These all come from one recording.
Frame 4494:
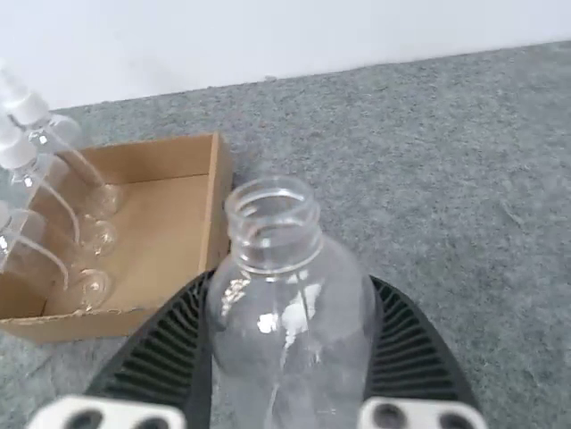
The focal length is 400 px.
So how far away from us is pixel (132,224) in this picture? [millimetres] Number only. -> 382
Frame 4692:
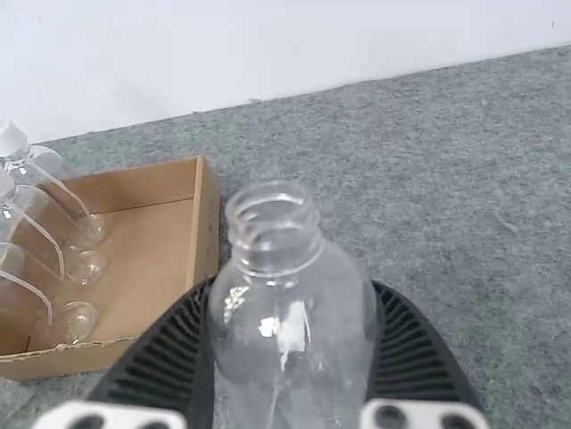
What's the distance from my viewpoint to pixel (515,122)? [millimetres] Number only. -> 407
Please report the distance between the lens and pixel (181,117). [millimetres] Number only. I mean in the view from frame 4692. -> 486
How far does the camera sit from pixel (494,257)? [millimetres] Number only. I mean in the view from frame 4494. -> 320
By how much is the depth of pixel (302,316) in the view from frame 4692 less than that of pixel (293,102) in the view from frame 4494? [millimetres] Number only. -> 370
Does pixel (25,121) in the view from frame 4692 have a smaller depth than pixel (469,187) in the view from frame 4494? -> Nope
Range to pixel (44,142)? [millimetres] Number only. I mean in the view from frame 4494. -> 297
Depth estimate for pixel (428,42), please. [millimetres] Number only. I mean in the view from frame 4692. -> 432
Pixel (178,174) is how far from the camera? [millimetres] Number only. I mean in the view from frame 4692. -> 370
